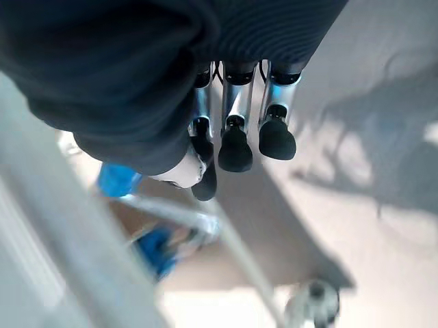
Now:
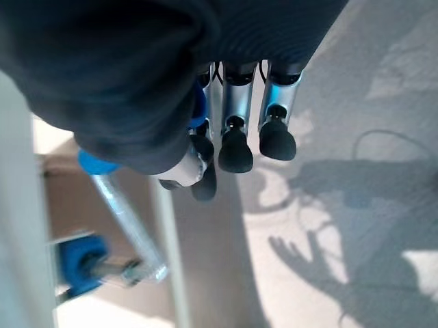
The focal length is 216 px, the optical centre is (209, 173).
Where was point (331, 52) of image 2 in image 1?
out of view
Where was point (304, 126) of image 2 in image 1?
hidden
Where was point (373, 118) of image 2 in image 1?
[352, 37]
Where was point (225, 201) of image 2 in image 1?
[244, 175]
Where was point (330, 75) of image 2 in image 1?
hidden
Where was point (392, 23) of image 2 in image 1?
out of view
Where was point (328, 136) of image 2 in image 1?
[315, 73]
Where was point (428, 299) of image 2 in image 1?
out of view
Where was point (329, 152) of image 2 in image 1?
[323, 89]
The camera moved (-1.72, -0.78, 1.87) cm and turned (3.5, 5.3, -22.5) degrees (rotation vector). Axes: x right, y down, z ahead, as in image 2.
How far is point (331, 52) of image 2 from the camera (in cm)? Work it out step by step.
Same point in image 1: out of view, so can't triangulate
Depth ~ 44.4 cm
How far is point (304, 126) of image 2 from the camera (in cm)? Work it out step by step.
Same point in image 1: hidden, so can't triangulate
Depth ~ 48.0 cm
